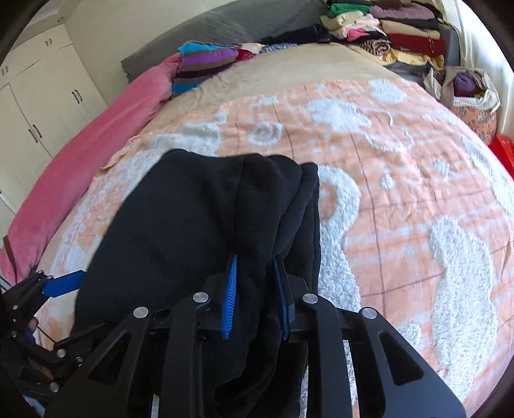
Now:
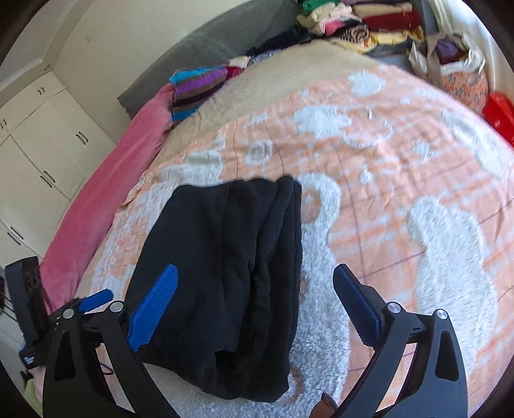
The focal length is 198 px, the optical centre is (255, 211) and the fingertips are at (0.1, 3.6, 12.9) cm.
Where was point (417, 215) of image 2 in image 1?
[438, 233]
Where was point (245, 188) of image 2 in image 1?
[265, 165]
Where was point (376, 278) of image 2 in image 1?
[396, 296]
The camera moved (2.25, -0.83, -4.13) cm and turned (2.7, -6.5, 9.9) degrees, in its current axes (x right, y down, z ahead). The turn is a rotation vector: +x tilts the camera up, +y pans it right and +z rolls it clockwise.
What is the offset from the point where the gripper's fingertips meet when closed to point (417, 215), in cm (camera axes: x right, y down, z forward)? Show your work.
In image 1: (438, 233)
Lens distortion: too large to triangulate
Estimated depth ≈ 13.6 cm
Right of the camera ≈ 14.9 cm
Down from the camera ≈ 0.4 cm
Offset = (right, down, depth) − fingertips = (14.9, 0.4, 13.6) − (0.1, 3.6, 12.9) = (14.8, -3.2, 0.7) cm
Would the fingertips close on that exact spot? no
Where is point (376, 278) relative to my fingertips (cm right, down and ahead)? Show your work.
In image 1: (396, 296)
Lens distortion: too large to triangulate
Estimated depth ≈ 13.0 cm
Right of the camera ≈ 9.8 cm
Down from the camera ≈ 5.4 cm
Offset = (right, down, depth) − fingertips = (9.8, 5.4, 13.0) − (0.1, 3.6, 12.9) = (9.7, 1.8, 0.1) cm
Would the fingertips close on that exact spot? no
